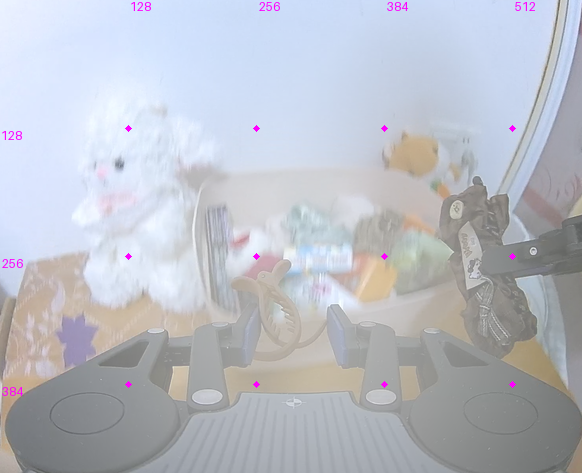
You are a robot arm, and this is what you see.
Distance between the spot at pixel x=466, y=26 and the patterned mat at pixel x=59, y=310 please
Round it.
About 30 inches.
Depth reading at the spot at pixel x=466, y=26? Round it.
About 14 inches.
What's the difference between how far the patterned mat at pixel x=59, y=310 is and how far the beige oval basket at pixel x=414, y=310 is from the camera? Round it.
About 2 inches.
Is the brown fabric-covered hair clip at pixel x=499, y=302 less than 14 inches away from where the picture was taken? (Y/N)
Y.
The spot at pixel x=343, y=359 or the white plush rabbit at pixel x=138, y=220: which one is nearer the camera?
The spot at pixel x=343, y=359.
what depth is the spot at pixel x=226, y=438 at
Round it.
About 2 inches.
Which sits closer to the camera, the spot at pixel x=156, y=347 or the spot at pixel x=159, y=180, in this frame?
The spot at pixel x=156, y=347.
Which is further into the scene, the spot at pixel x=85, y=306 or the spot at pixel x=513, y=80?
The spot at pixel x=513, y=80.
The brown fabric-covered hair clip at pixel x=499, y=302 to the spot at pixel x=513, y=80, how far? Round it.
About 23 inches.
